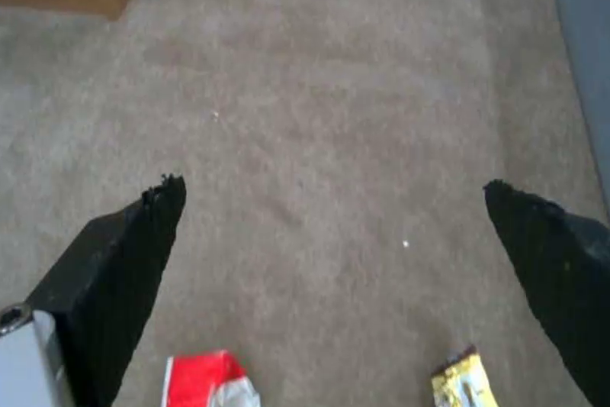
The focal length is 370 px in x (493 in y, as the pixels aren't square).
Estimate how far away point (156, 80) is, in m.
0.62
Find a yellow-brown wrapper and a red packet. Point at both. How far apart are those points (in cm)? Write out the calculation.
Yellow-brown wrapper: at (465, 396), depth ≈ 35.1 cm
Red packet: at (207, 405), depth ≈ 33.0 cm
Gap across the image ≈ 23.8 cm
Depth gap = 35.1 - 33.0 = 2.1 cm
Total distance = √(gap across the image² + depth gap²) = √(23.8² + 2.1²) = 23.9 cm
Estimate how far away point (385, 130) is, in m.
0.55
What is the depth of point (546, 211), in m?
0.10
